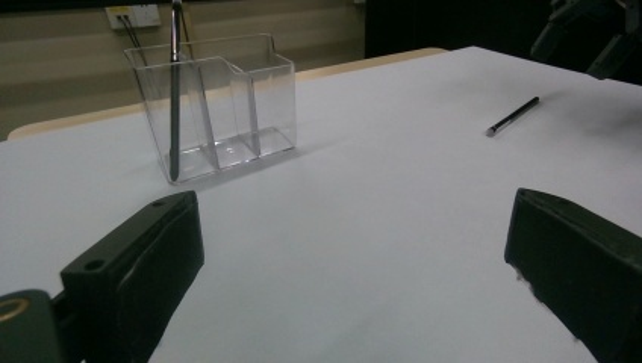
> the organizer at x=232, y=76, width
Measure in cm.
12.5 centimeters.
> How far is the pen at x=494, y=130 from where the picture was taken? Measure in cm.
36.5 centimeters.
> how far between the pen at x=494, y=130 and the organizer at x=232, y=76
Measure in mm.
284 millimeters.
